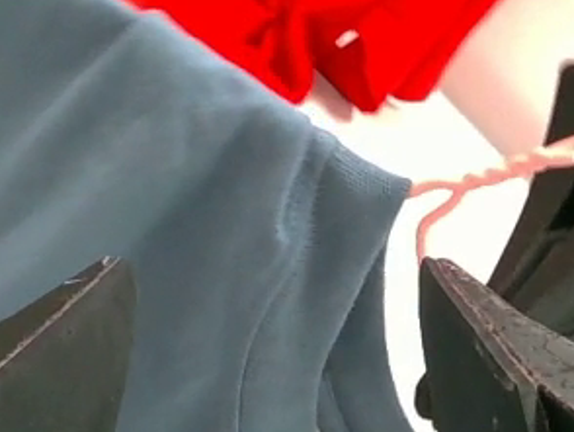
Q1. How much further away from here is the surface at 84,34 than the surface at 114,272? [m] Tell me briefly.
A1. Close to 0.068 m.

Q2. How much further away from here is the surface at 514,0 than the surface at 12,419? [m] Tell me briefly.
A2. Close to 0.620 m.

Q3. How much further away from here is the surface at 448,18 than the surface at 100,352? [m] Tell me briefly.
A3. Close to 0.437 m.

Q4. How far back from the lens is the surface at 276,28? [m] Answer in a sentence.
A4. The surface at 276,28 sits about 0.591 m away.

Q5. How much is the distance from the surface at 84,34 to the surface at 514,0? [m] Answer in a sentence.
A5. I get 0.592 m.

